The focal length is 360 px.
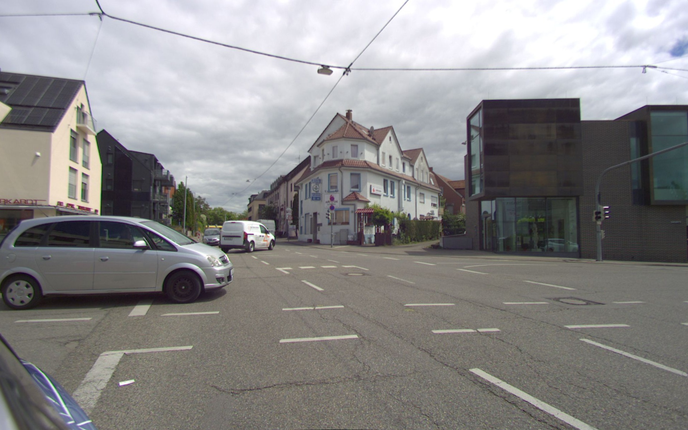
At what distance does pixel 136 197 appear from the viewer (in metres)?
40.6

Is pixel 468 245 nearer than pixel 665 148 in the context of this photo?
No

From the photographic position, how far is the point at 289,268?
1204cm

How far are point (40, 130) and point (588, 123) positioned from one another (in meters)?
35.7

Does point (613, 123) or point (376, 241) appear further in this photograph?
point (376, 241)

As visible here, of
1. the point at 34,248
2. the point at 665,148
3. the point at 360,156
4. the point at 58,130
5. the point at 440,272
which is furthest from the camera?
the point at 360,156

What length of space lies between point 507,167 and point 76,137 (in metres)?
31.8

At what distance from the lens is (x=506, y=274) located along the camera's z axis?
439 inches

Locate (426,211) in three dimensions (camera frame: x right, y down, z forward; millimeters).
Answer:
(11971, -335, 48910)

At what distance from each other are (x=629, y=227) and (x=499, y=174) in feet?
29.0

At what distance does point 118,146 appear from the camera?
4031cm

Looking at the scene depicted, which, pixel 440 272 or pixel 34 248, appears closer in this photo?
pixel 34 248

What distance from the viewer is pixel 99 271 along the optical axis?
623 centimetres

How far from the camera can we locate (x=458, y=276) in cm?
1055

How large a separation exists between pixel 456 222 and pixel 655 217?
38.3 metres

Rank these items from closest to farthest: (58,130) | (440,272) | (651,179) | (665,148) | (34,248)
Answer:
(34,248), (440,272), (665,148), (651,179), (58,130)

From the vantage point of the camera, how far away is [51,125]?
78.2 ft

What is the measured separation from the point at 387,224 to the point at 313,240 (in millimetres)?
10429

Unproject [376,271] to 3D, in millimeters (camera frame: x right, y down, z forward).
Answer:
(1223, 1804, 11600)

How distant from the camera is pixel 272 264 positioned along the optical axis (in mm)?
13555

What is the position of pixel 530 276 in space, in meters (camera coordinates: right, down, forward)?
(5.78, 1.82, 10.75)

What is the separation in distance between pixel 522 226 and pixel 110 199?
53205mm

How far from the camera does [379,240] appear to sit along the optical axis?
3177 cm
